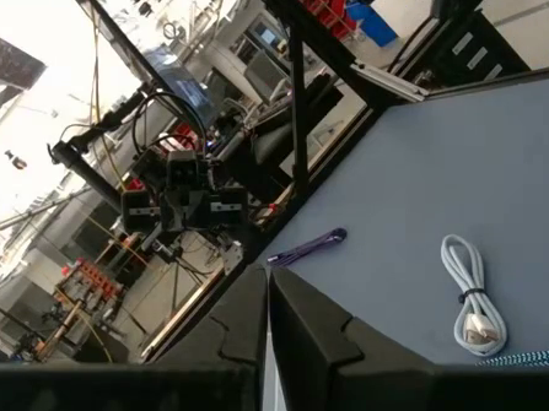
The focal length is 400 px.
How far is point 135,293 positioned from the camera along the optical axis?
3874 mm

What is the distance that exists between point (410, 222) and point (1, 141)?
445.2cm

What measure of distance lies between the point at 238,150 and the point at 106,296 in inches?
135.18

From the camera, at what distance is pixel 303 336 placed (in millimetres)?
72

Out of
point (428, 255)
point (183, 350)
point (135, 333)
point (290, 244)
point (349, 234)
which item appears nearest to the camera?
point (183, 350)

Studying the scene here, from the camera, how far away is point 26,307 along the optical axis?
390.2 centimetres

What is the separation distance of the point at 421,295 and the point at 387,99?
47.1 cm

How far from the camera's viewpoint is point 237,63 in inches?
168.95

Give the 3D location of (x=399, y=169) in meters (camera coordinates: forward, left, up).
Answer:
(0.539, -0.161, 0.046)

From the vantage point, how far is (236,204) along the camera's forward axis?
622 mm

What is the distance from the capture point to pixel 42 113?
392.8 centimetres

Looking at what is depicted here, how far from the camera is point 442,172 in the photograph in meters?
0.460

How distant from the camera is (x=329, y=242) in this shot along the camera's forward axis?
543 mm

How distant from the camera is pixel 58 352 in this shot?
11.861 feet

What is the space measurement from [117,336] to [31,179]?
6.197 ft

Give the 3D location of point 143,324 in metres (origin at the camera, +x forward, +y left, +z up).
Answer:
(3.718, 1.275, -1.156)

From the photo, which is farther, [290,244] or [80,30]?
[80,30]

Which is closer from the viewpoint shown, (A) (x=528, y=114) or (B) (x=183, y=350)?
(B) (x=183, y=350)

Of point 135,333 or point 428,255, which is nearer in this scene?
point 428,255

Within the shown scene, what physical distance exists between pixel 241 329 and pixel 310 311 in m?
0.016

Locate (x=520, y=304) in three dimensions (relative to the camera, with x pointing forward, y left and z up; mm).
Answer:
(280, -162, -66)

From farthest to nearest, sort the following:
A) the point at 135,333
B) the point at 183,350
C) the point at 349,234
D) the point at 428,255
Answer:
the point at 135,333
the point at 349,234
the point at 428,255
the point at 183,350

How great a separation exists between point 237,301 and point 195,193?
526 millimetres
